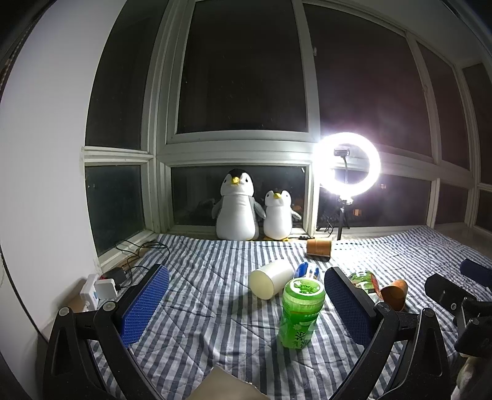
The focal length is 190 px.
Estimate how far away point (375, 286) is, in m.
0.28
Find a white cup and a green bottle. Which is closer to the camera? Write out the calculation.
White cup: pixel (272, 277), depth ≈ 37.8 cm
Green bottle: pixel (301, 311), depth ≈ 23.3 cm
Comparison: 23.3 < 37.8
Closer: green bottle
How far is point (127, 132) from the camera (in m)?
0.61
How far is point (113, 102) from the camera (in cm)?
48.6
